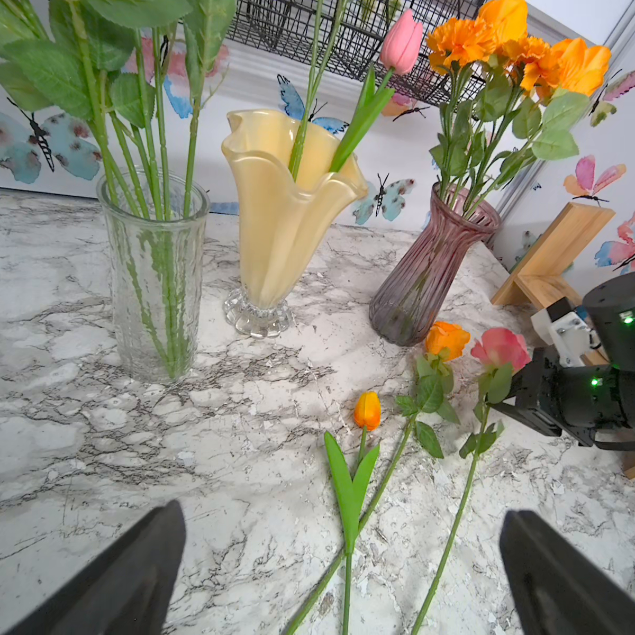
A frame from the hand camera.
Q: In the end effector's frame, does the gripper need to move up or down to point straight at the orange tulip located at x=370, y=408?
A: down
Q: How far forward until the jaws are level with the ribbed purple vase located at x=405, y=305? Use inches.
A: 16.0
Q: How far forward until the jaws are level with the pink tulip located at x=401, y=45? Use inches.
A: 13.1
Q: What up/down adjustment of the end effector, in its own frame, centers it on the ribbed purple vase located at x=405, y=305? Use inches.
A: down by 4.8
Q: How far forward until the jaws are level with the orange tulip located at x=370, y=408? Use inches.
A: 10.6
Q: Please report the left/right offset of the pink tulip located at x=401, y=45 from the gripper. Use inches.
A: right by 2.2
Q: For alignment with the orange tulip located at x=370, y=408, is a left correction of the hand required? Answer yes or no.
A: No.
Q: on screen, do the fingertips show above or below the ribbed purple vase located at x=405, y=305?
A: Below.
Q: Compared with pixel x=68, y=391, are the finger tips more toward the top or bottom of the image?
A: Bottom.
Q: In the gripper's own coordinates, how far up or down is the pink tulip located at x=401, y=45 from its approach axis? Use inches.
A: up by 6.0
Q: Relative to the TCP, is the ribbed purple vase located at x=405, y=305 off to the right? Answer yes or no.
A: Yes.
